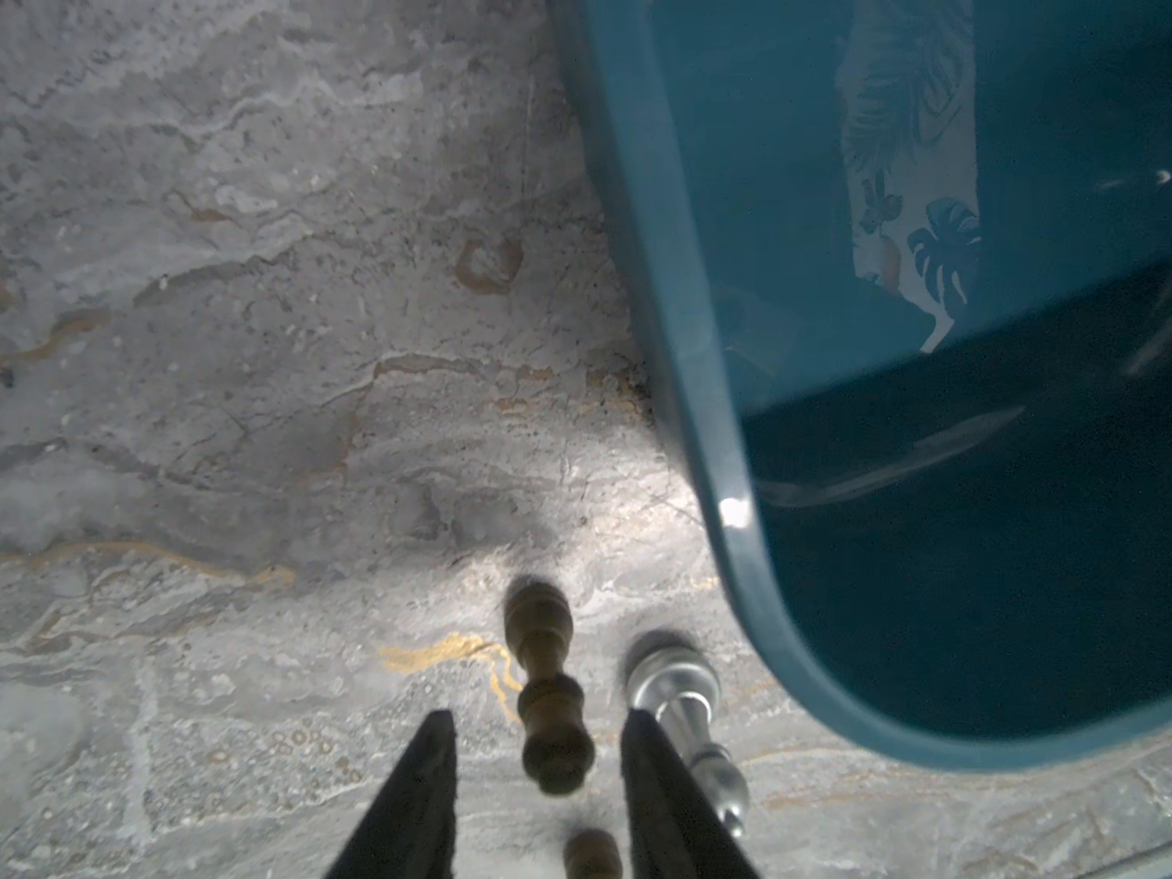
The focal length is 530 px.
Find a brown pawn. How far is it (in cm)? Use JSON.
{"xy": [536, 614], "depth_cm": 12.5}
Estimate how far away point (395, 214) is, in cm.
10.7
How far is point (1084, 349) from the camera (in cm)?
12.7
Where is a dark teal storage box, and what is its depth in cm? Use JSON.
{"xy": [979, 389], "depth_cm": 12.7}
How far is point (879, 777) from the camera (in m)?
0.163
